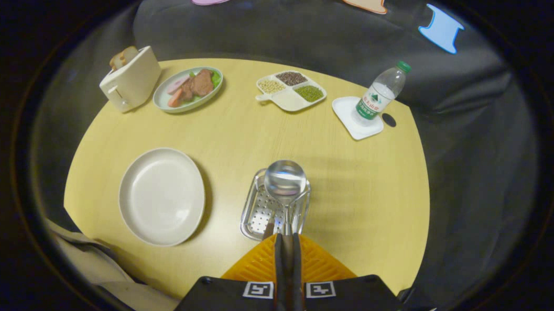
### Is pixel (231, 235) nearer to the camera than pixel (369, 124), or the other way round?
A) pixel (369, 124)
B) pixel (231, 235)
B)

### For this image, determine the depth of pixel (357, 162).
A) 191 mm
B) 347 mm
B)

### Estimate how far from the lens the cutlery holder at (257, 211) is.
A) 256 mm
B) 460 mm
A)

